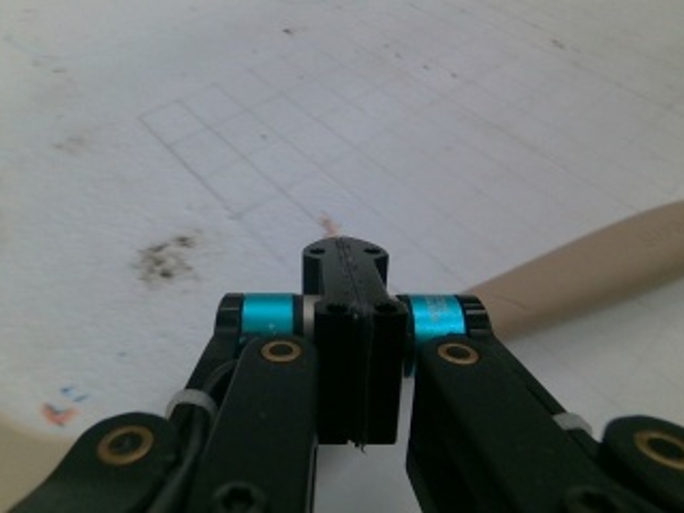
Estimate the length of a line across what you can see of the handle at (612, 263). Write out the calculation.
Physical size ≈ 2.2 cm
Endpoints: (600, 230), (625, 296)
Apparent size = sqrt((625 - 600)^2 + (296 - 230)^2) = 71 px
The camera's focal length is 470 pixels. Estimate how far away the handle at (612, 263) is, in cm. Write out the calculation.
Distance = focal length * physical size / apparent size = 470 * 2.2 / 71 = 14.6 cm
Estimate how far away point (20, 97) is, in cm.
20.4
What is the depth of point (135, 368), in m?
0.130
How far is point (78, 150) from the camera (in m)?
0.184
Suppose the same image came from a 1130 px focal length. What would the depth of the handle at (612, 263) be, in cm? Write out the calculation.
Distance = focal length * physical size / apparent size = 1130 * 2.2 / 71 = 35.0 cm
